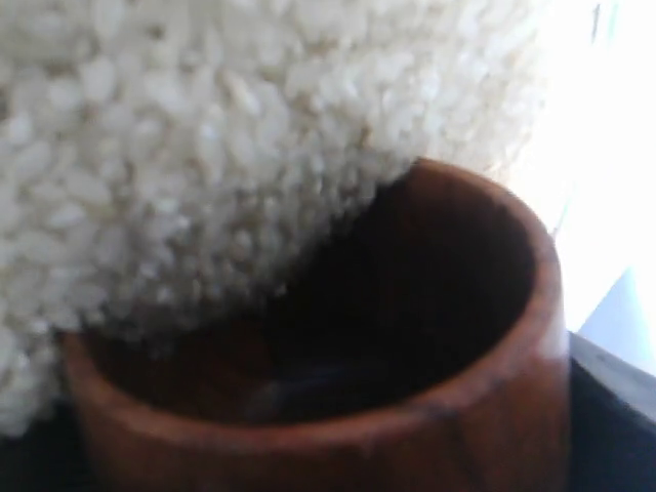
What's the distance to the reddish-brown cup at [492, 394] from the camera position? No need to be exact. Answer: 6 cm
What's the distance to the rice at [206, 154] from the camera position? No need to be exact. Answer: 7 cm
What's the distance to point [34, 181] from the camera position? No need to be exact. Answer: 6 cm
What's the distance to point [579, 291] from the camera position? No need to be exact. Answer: 30 cm
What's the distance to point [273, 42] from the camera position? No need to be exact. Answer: 6 cm
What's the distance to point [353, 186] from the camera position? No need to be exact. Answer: 9 cm
